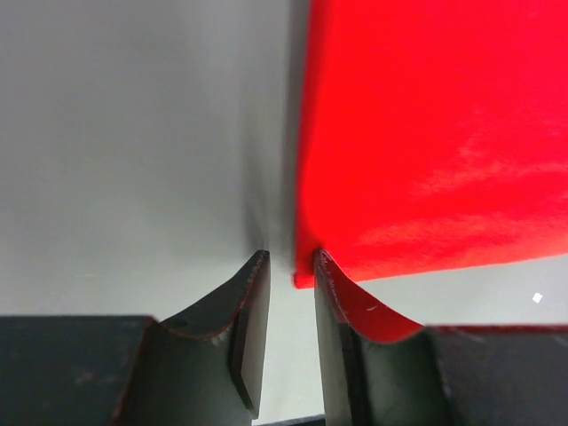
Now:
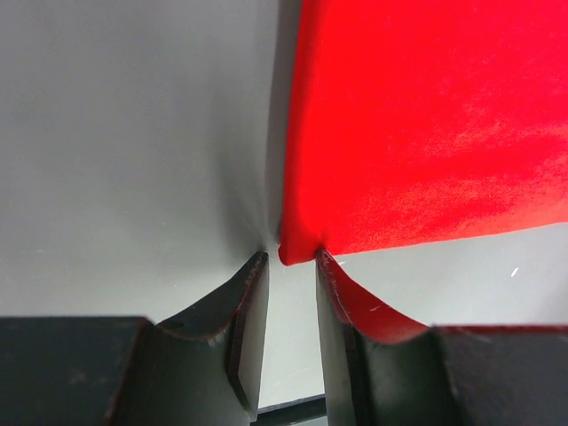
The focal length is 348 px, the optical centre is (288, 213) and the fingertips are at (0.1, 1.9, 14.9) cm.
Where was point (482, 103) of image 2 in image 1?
[479, 144]
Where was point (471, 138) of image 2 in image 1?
[471, 175]
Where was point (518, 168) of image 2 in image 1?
[521, 203]
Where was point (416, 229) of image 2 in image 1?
[424, 258]
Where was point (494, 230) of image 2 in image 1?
[503, 259]
